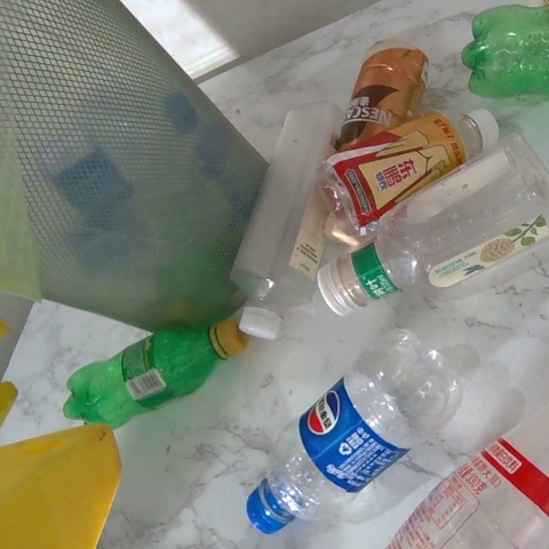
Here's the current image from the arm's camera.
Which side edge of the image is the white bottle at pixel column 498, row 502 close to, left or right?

right

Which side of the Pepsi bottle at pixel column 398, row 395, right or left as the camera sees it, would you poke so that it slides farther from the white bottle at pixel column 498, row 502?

right

